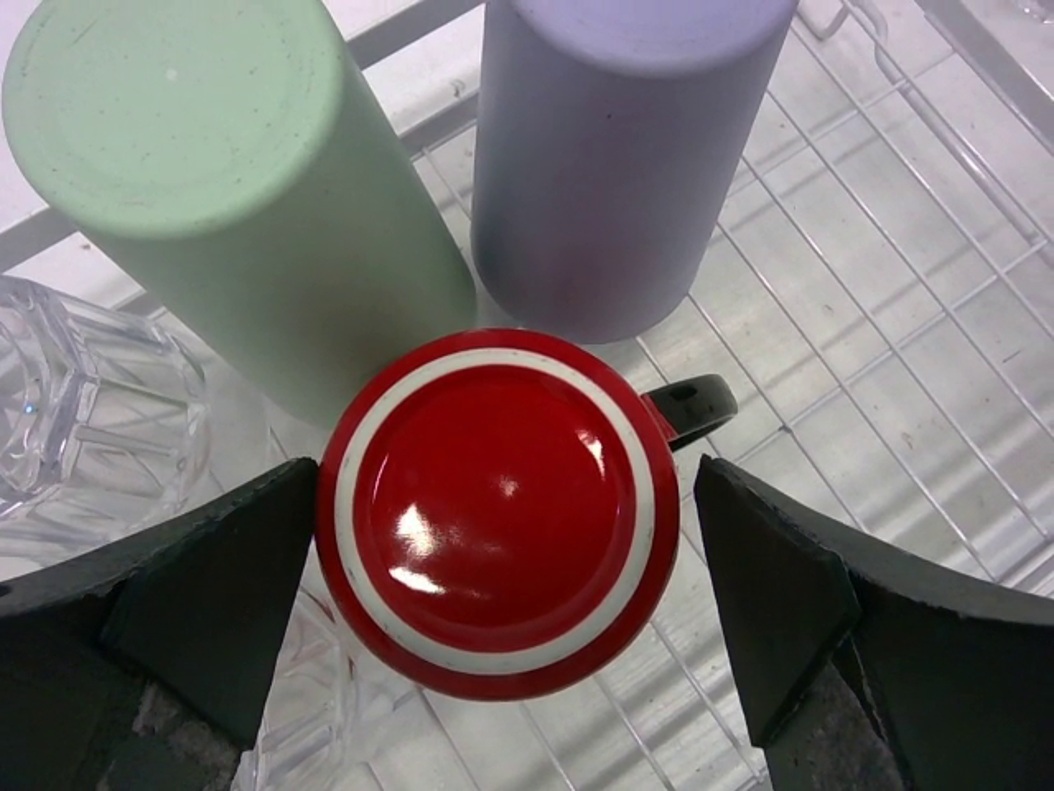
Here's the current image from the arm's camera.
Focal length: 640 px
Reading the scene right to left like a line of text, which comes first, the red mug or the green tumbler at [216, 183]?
the red mug
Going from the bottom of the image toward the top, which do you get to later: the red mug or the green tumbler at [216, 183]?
the green tumbler
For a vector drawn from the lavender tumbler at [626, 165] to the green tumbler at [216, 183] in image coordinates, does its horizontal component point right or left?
left
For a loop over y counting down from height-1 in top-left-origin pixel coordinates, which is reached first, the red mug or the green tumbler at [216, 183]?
the red mug
